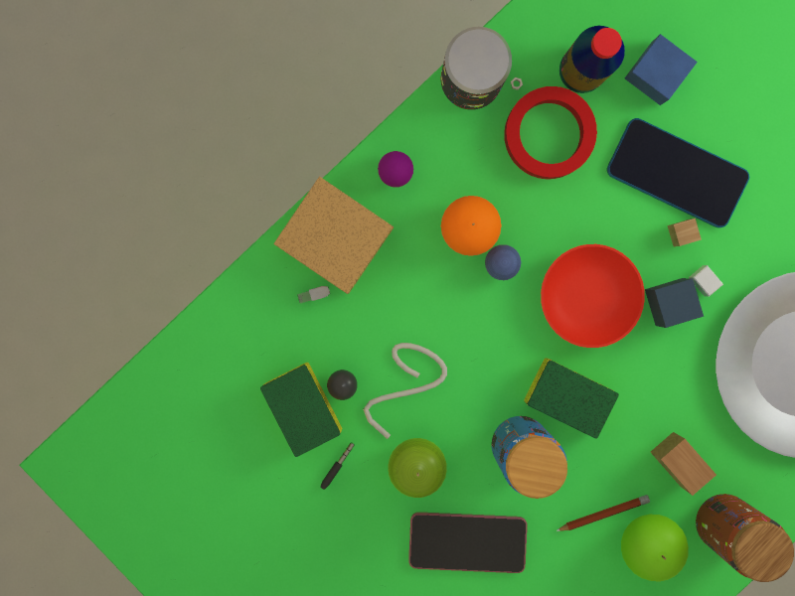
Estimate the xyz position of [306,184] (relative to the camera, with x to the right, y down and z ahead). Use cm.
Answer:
(-19.8, -24.8, 210.7)

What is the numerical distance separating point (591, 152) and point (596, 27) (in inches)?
5.93

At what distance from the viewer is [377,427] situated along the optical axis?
1.174 m

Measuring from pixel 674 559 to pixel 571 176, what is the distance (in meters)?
0.466

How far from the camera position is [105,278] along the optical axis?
2112 millimetres

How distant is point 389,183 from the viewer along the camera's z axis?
114.3 cm

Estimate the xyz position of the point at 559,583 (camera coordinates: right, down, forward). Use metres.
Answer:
(0.199, 0.350, 1.185)

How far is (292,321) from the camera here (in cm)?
117.8

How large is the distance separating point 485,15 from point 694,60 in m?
1.035

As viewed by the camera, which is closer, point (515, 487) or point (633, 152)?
point (515, 487)

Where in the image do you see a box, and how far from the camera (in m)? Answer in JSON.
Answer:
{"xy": [333, 235], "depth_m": 1.134}

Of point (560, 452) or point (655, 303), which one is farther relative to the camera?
point (655, 303)

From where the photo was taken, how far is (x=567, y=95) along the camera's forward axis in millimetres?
1147

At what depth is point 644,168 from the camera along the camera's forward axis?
1165 millimetres

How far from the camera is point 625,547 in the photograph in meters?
1.137

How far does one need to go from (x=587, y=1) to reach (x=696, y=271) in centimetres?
35.2

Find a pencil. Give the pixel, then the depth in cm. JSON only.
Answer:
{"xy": [605, 513], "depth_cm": 117.3}

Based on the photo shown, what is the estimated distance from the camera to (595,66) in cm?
105.9
